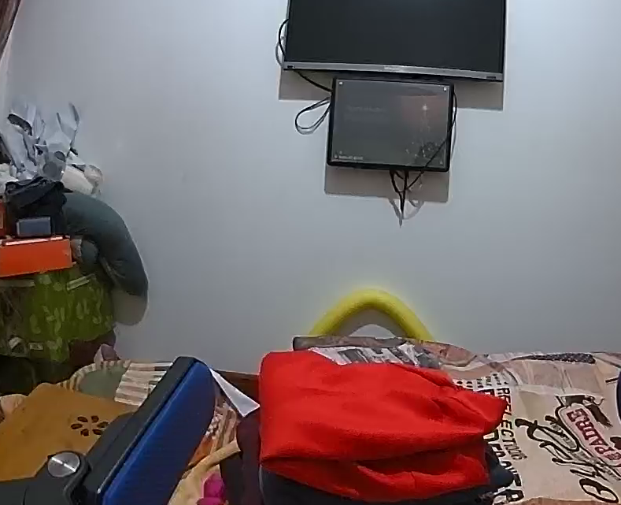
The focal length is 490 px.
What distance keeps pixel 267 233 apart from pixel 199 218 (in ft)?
0.863

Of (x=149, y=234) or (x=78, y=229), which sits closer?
(x=78, y=229)

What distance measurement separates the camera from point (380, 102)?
4.817 ft

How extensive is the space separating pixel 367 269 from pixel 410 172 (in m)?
0.360

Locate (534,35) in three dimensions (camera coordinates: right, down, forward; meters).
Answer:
(0.743, -0.748, 1.404)

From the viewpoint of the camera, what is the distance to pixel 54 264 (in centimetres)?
139.3

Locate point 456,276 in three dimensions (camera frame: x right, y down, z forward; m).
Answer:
(0.496, 0.086, 1.603)

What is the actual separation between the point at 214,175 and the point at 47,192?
0.603 meters

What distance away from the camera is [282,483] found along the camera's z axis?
0.409m

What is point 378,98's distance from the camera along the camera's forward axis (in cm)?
146.7

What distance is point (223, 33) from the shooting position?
1.588m

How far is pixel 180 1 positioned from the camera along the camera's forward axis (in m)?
1.594

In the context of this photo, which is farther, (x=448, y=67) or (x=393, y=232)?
(x=393, y=232)

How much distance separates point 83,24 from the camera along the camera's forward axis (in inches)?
65.93

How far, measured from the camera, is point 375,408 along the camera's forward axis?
1.447ft

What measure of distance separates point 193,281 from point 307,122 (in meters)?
0.709

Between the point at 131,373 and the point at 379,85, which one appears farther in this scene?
the point at 379,85

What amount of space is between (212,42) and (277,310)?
3.219 ft

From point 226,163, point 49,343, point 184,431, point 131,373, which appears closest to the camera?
point 184,431

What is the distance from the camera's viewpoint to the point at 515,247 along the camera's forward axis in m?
1.549

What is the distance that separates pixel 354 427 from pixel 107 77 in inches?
68.60

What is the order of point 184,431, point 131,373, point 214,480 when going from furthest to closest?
1. point 131,373
2. point 214,480
3. point 184,431

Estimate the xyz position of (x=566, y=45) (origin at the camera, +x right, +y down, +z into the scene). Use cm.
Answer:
(86.0, -72.4, 138.9)
